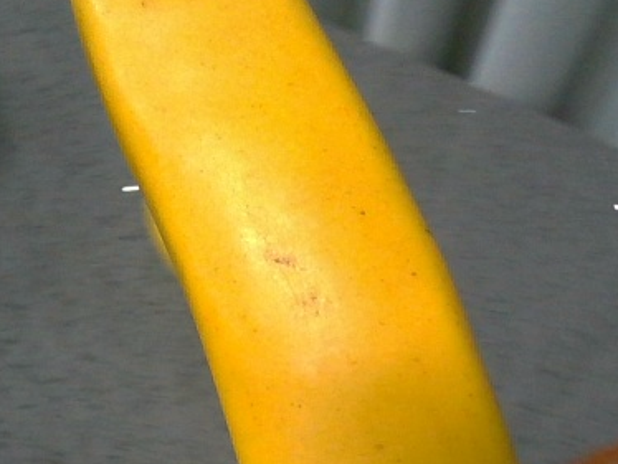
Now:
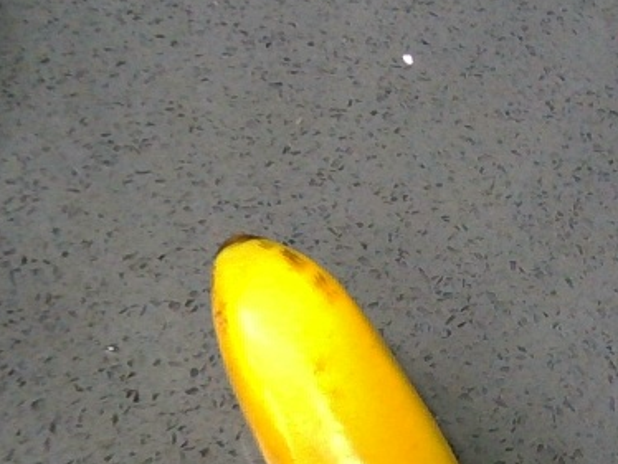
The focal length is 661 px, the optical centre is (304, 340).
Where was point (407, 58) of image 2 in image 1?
hidden
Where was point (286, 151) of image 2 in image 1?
hidden
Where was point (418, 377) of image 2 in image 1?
hidden
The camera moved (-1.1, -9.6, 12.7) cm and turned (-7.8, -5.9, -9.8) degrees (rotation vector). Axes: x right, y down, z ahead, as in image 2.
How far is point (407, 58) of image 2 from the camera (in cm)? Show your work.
Same point in image 1: hidden, so can't triangulate
Depth by eye ≈ 22.3 cm
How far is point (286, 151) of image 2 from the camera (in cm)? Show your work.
Same point in image 1: hidden, so can't triangulate
Depth by eye ≈ 20.2 cm
